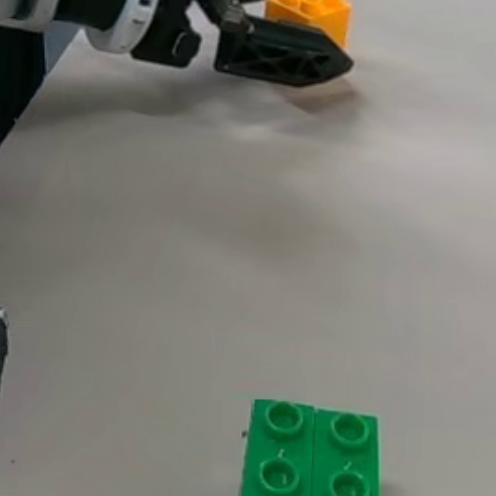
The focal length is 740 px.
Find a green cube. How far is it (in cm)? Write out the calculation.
Location: (277, 469)
Edge pixels: (242, 475), (310, 484)
Size in the image = √((310 − 242)² + (484 − 475)²) = 69 px
Physical size ≈ 1.5 cm
Depth = focal length × physical size / size in the image = 740 × 1.5 / 69 = 16.1 cm
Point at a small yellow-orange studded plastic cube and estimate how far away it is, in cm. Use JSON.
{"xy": [309, 4], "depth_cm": 34.9}
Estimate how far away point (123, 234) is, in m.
0.27
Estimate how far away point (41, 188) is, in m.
0.29
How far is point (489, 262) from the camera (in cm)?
26.9
